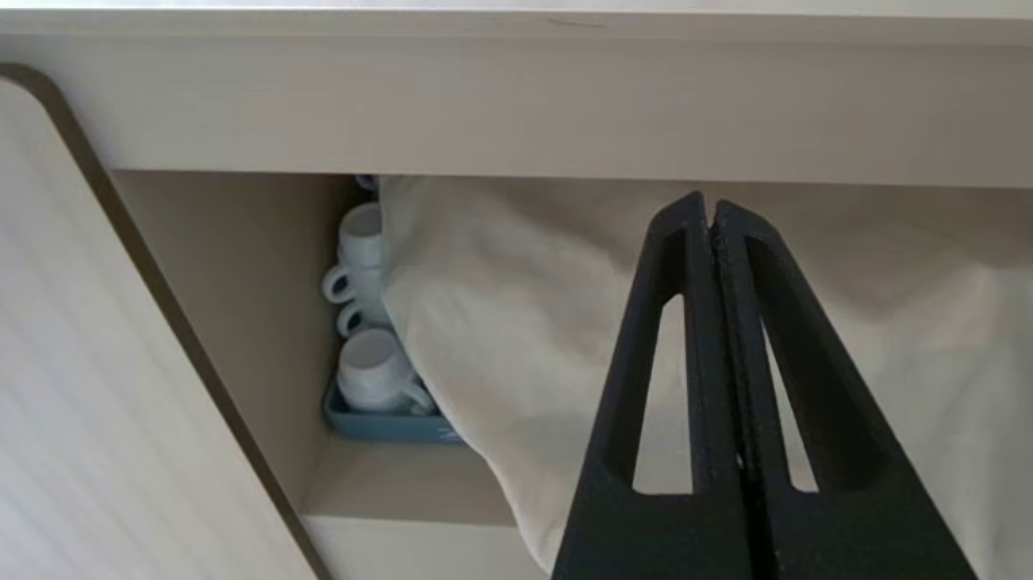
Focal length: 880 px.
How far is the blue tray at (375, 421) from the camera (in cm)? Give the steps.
True size ≈ 11.7 cm
Edge pixels: (323, 405), (446, 443)
Apparent size = sqrt((446 - 323)^2 + (443 - 405)^2) = 129 px
Distance from the camera = focal length * true size / apparent size = 880 * 11.7 / 129 = 79.8 cm
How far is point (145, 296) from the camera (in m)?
0.56
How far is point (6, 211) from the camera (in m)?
0.51
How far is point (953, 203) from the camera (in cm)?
72.1
